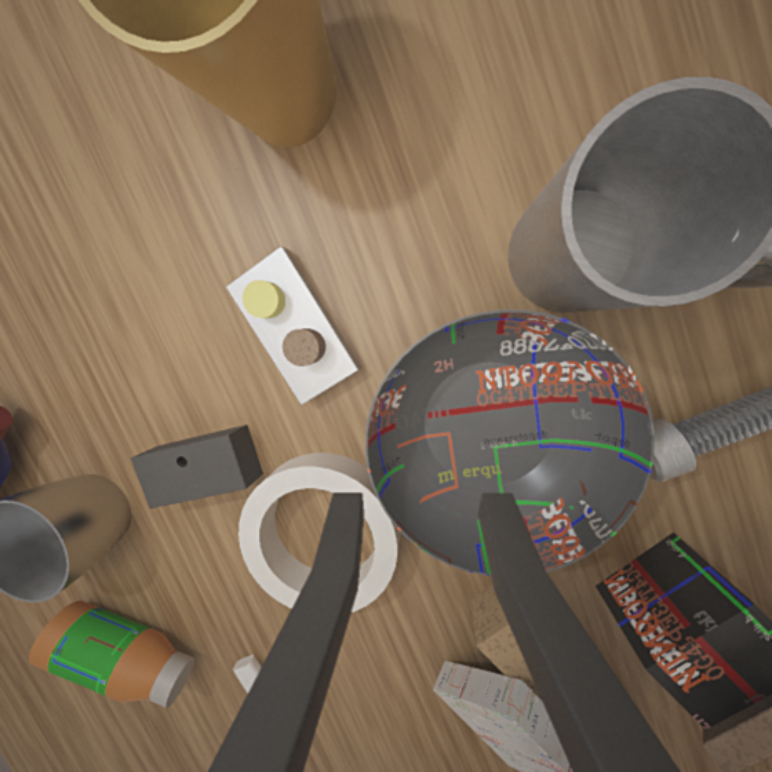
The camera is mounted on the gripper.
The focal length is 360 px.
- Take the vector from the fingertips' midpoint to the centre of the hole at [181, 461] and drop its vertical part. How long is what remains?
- 159 millimetres
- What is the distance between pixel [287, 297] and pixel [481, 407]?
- 135 millimetres
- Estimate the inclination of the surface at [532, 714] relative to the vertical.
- 38°
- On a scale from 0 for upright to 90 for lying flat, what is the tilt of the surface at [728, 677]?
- 90°
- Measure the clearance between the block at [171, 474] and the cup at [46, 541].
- 35 millimetres
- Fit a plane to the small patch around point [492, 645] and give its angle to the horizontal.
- 1°
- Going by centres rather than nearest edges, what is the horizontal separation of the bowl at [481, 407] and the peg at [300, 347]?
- 120 millimetres
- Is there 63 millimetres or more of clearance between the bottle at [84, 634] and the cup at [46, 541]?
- nope
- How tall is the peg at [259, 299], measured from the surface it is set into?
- 11 millimetres
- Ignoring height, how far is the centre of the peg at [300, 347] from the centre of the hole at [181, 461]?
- 112 millimetres
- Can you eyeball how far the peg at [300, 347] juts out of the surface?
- 14 millimetres
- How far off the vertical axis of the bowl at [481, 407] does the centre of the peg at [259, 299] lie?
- 154 millimetres
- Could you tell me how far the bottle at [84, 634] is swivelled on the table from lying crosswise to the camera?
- 17°
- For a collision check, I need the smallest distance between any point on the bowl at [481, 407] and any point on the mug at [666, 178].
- 7 millimetres
